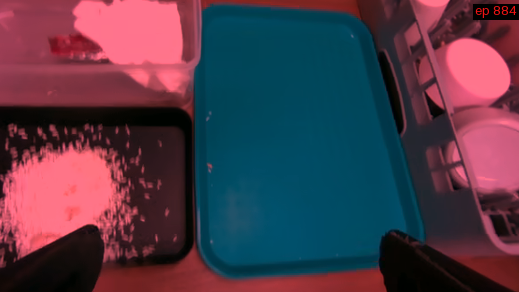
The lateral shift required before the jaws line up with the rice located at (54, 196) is 0.225 m to the left.
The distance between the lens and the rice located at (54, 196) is 0.344 m.
